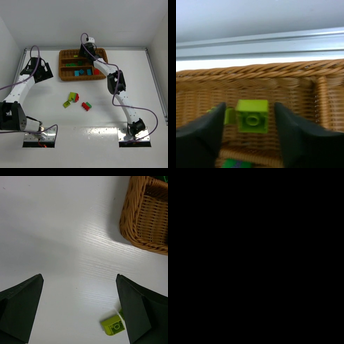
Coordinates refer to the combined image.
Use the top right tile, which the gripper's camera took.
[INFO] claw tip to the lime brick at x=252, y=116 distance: 13 mm
